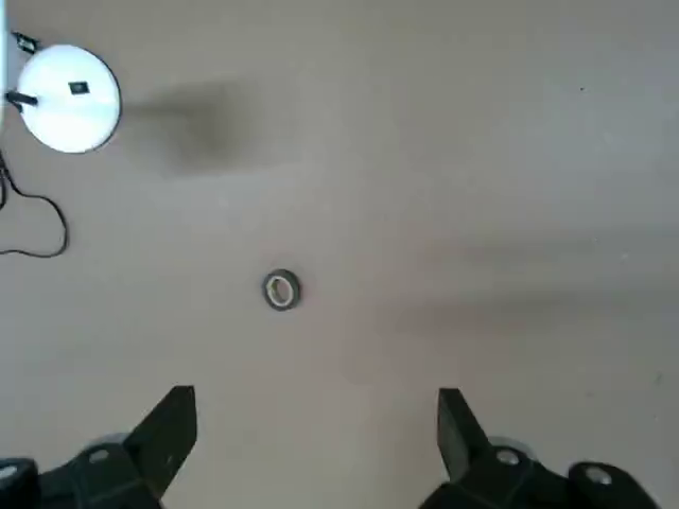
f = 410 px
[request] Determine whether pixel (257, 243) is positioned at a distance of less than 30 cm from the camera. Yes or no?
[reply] no
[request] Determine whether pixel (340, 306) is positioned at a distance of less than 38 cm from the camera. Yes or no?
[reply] no
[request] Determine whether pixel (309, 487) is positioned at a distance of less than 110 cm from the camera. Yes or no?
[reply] yes
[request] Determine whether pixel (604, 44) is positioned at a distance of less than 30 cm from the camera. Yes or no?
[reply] no
